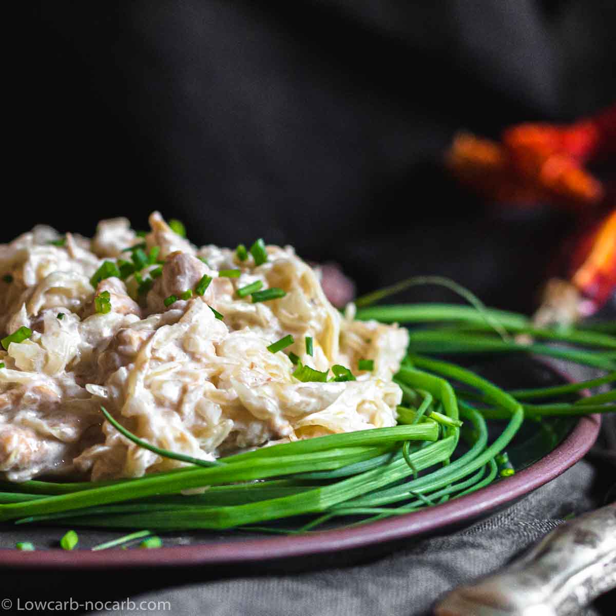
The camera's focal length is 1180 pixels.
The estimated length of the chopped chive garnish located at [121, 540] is 1.8 cm.
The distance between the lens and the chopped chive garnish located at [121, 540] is 34.8 cm.
